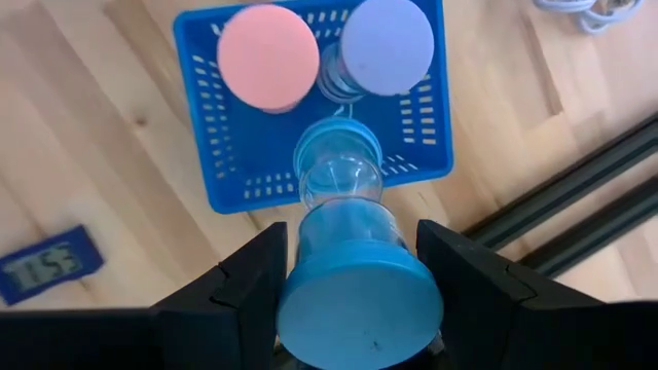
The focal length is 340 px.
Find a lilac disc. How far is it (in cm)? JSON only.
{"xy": [387, 39], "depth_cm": 15.0}
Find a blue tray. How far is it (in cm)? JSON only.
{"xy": [248, 138], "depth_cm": 24.3}
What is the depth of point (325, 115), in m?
0.248
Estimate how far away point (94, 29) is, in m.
0.221
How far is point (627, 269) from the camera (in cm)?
30.0
